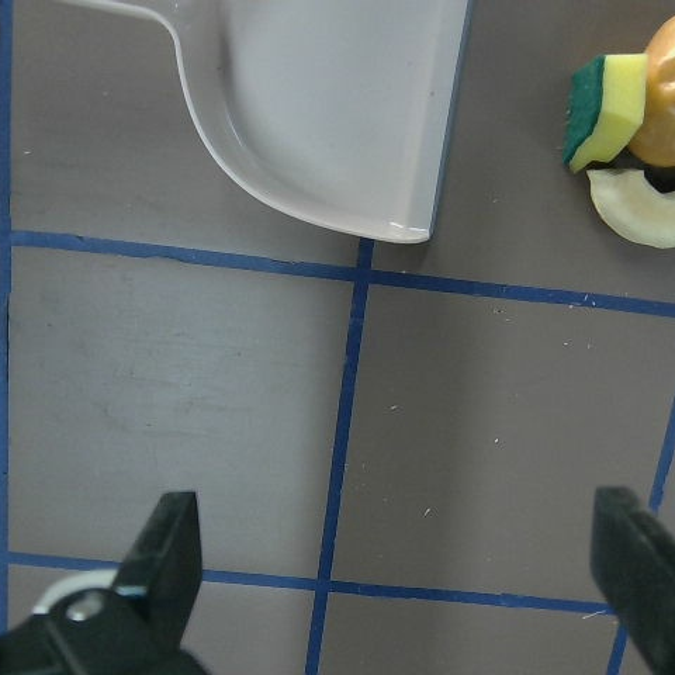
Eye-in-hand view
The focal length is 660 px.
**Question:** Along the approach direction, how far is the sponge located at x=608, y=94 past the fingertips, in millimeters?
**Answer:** The sponge located at x=608, y=94 is 260 millimeters ahead.

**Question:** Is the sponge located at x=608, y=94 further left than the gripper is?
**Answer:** no

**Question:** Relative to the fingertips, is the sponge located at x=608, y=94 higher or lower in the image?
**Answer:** In the image, the sponge located at x=608, y=94 appears higher than the fingertips.

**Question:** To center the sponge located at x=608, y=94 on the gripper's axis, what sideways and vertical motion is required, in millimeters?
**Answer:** Move 134 millimeters to the right and 130 millimeters up.

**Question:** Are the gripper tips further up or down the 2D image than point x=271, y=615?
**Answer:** In the 2D image, the gripper tips appear further up.

